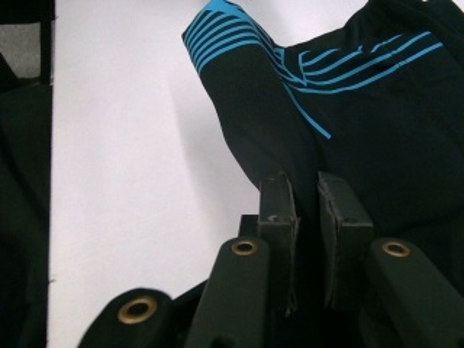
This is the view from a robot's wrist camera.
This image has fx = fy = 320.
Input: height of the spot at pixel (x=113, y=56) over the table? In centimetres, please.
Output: 0.0
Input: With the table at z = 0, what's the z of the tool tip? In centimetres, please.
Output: 4.3
